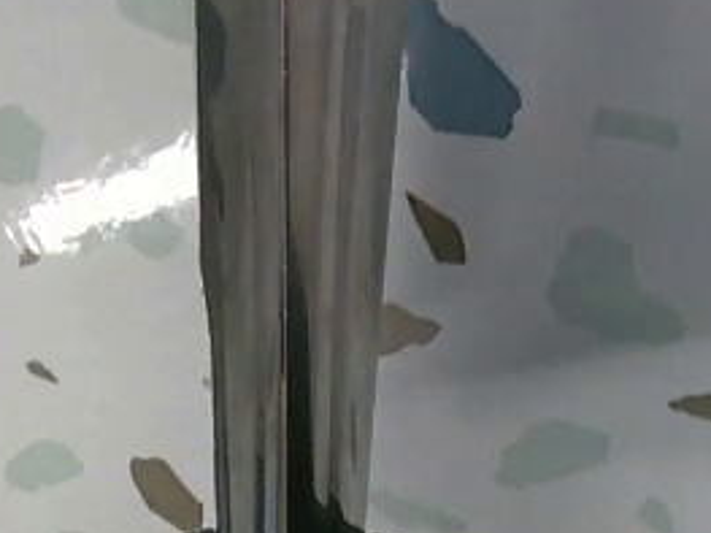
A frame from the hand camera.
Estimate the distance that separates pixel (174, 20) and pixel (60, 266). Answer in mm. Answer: roughly 50 millimetres
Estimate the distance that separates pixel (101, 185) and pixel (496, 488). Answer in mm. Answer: roughly 80 millimetres
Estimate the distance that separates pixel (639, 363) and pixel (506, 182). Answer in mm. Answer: roughly 34 millimetres
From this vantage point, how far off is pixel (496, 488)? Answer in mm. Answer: roughly 177 millimetres
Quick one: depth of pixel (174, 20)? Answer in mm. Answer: roughly 145 millimetres
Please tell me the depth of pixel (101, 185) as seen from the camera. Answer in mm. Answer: roughly 163 millimetres
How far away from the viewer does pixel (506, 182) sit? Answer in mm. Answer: roughly 146 millimetres
